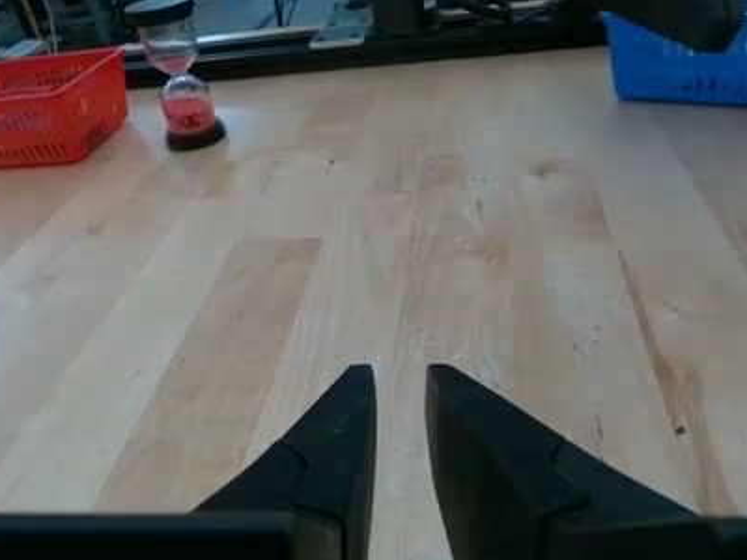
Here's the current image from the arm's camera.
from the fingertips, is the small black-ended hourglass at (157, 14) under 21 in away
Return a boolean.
true
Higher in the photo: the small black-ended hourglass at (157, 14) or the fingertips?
the small black-ended hourglass at (157, 14)
